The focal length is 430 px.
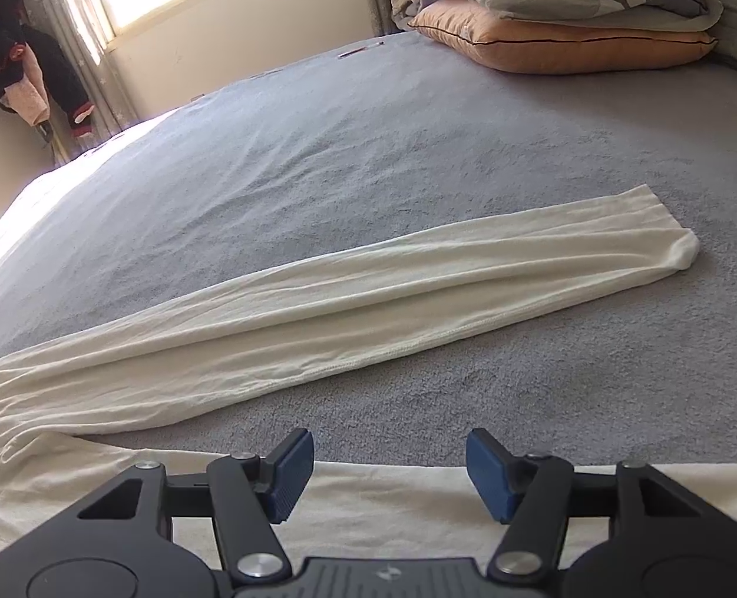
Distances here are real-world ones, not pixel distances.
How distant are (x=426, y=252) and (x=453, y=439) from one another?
0.13 m

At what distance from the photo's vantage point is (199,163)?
64.5cm

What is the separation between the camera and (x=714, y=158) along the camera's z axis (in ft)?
0.94

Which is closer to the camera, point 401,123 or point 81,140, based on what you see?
point 401,123

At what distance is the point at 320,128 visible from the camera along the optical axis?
57.7 centimetres

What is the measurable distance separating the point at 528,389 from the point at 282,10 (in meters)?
2.41

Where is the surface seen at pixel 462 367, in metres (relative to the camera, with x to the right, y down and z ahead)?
(0.047, 0.034, 0.215)

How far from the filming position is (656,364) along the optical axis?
17.7 centimetres

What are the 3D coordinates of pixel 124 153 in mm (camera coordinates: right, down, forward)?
(-672, -409, 1028)

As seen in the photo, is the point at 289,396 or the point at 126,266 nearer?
the point at 289,396

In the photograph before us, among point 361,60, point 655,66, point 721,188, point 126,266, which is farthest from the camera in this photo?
point 361,60

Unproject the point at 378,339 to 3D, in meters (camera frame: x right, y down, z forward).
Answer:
(0.006, 0.023, 0.246)

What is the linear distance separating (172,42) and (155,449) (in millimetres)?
2514

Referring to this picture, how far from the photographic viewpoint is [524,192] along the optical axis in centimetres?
31.3

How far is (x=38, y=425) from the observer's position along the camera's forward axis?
27.8cm

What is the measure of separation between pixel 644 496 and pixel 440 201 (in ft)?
0.95

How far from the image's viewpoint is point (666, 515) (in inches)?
2.42

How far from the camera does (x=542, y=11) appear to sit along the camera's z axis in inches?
17.41

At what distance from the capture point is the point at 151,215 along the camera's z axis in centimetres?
53.1

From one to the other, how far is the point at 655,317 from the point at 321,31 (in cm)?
234.5

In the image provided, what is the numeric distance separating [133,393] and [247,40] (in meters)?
2.34

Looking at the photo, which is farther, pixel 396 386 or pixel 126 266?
pixel 126 266

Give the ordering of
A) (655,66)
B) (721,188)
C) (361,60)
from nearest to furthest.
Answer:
(721,188) → (655,66) → (361,60)
